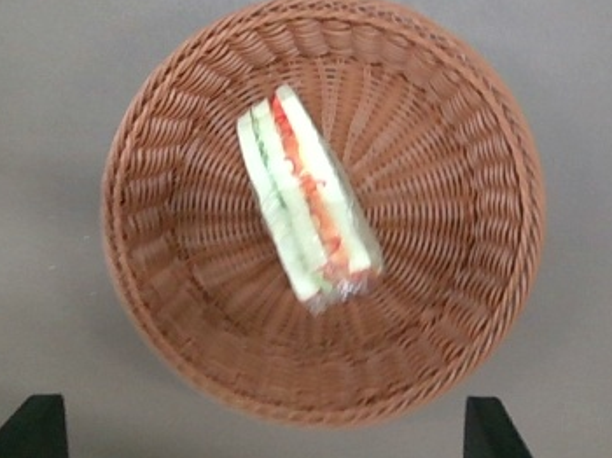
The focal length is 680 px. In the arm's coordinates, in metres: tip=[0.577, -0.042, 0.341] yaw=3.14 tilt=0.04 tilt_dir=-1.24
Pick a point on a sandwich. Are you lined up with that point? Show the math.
Sandwich: at (308, 198)
Going straight down, the gripper lands at: (303, 231)
Offset right in the image ≈ 0.002 m
Offset up in the image ≈ 0.017 m
Image right, in the arm's axes = (cos(yaw), sin(yaw)) = (cos(3.14), sin(3.14)) = (-1.000, 0.002)
Image up, in the arm's axes = (-sin(yaw), cos(yaw)) = (-0.002, -1.000)
Move = offset right · image right + offset up · image up = 0.002 · (-1.000, 0.002) + 0.017 · (-0.002, -1.000) = (-0.002, -0.017) m
Goal = tip + move = (0.577, -0.042) + (-0.002, -0.017) = (0.575, -0.059) m
Length of the move = √((-0.002)² + (-0.017)²) = 0.017 m
Lined up (within 0.02 m)? 0.017 < 0.02, so yes
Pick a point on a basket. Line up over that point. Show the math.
Basket: at (457, 284)
Going straight down, the gripper lands at: (303, 231)
Offset right in the image ≈ 0.107 m
Offset up in the image ≈ -0.059 m
Image right, in the arm's axes = (cos(yaw), sin(yaw)) = (cos(3.14), sin(3.14)) = (-1.000, 0.002)
Image up, in the arm's axes = (-sin(yaw), cos(yaw)) = (-0.002, -1.000)
Move = offset right · image right + offset up · image up = 0.107 · (-1.000, 0.002) + (-0.059) · (-0.002, -1.000) = (-0.107, 0.059) m
Goal = tip + move = (0.577, -0.042) + (-0.107, 0.059) = (0.470, 0.017) m
Length of the move = √((-0.107)² + 0.059²) = 0.122 m
Lined up before moving (within 0.02 m)? 0.122 ≥ 0.02, so no
